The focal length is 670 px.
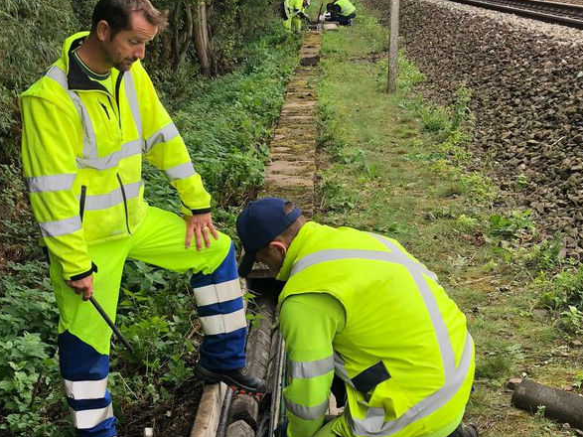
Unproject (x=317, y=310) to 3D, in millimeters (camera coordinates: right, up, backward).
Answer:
(100, -354, -2568)

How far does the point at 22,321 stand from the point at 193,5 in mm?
12824

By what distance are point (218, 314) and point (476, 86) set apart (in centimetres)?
927

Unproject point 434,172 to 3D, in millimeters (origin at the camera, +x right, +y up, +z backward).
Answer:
(1906, 615, -8826)

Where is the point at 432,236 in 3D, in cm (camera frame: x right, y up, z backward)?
(146, -19, -685)

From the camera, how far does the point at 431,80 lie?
1439 cm

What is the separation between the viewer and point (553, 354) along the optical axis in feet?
15.3

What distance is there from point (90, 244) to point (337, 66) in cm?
1442

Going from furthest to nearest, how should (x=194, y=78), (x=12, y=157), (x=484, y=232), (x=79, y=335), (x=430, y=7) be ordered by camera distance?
(x=430, y=7) > (x=194, y=78) > (x=12, y=157) > (x=484, y=232) > (x=79, y=335)

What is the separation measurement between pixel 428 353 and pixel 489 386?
2.00 metres

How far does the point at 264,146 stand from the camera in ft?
26.9

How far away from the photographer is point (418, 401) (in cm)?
262

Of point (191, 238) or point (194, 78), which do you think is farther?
point (194, 78)

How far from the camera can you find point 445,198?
26.0ft

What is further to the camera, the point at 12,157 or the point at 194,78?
the point at 194,78

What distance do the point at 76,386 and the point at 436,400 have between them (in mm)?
1731

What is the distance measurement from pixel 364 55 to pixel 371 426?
676 inches

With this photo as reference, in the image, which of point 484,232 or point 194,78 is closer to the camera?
point 484,232

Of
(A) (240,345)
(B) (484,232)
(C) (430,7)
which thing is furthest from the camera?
(C) (430,7)

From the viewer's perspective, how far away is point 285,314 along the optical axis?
2619 mm

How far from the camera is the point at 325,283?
254 cm

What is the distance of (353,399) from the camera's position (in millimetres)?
2747

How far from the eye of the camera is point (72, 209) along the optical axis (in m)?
3.05
